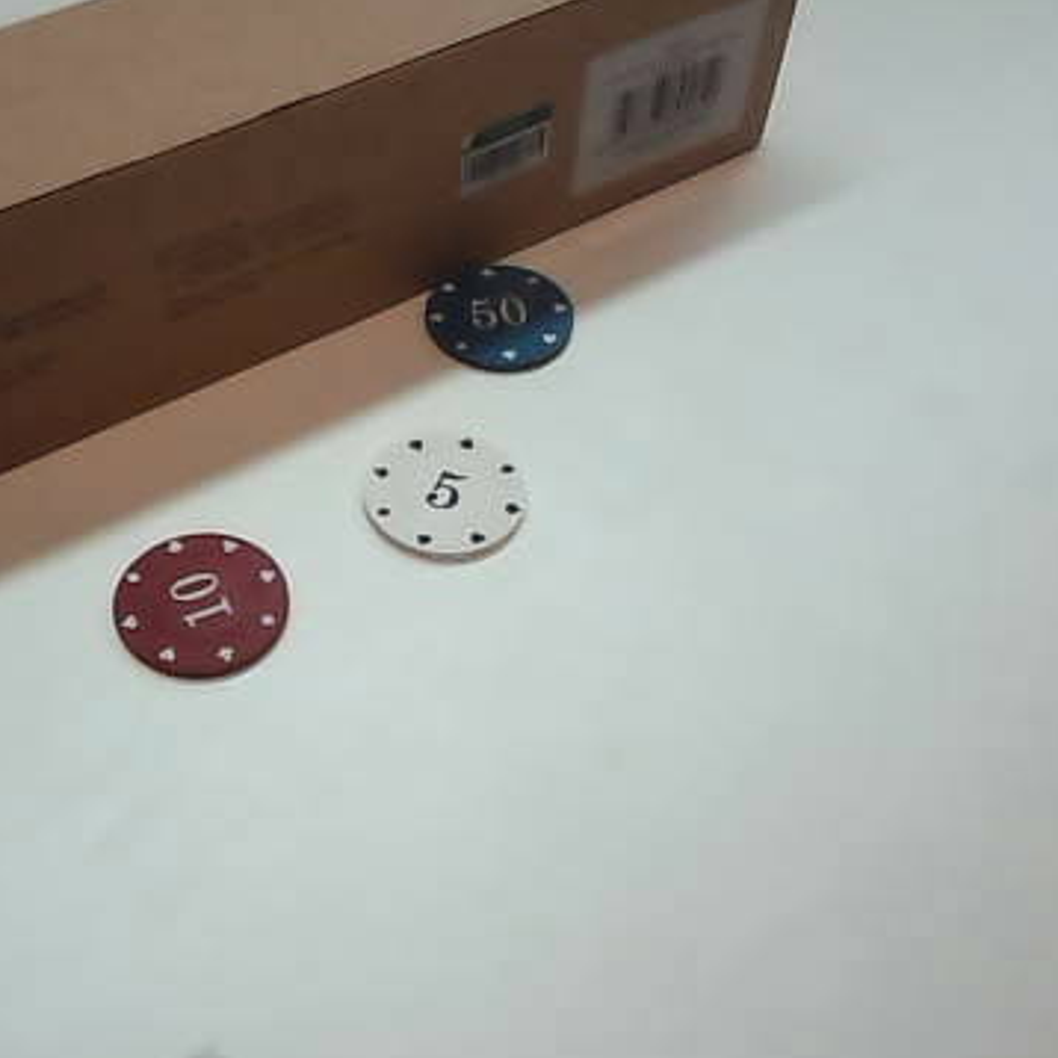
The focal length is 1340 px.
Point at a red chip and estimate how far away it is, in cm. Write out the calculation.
Location: (205, 598)
Endpoints: (113, 607), (288, 607)
Size in the image = 288 − 113 = 175 px
Physical size ≈ 3.8 cm
Depth = focal length × physical size / size in the image = 1340 × 3.8 / 175 = 29.1 cm
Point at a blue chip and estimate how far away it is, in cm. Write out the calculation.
Location: (492, 317)
Endpoints: (427, 317), (571, 317)
Size in the image = 571 − 427 = 144 px
Physical size ≈ 3.7 cm
Depth = focal length × physical size / size in the image = 1340 × 3.7 / 144 = 34.4 cm
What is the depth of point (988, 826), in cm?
26.0
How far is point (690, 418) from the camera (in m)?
0.326
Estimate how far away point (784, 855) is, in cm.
25.6
